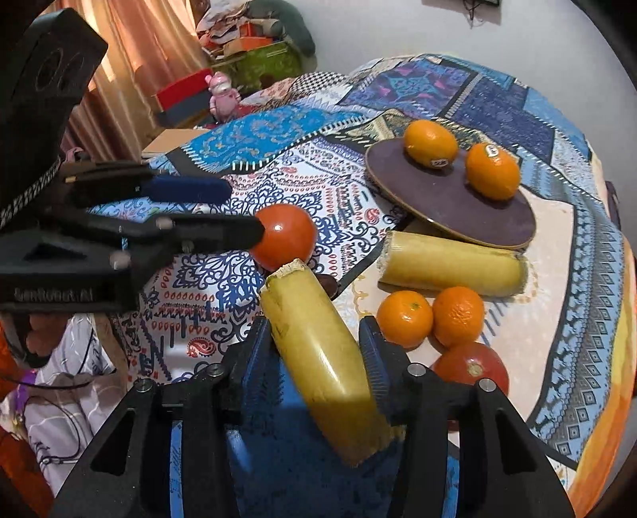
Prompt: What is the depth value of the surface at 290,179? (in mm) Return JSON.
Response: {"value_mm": 237}

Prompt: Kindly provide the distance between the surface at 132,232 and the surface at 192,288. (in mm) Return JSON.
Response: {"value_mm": 94}

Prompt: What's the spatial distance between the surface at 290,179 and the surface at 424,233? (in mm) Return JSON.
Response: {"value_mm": 138}

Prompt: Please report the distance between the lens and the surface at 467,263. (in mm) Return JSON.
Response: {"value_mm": 135}

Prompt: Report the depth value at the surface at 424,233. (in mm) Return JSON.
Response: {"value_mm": 188}

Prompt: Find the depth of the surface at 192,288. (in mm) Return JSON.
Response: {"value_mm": 155}

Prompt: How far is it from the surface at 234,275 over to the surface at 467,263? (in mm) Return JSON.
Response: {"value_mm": 157}

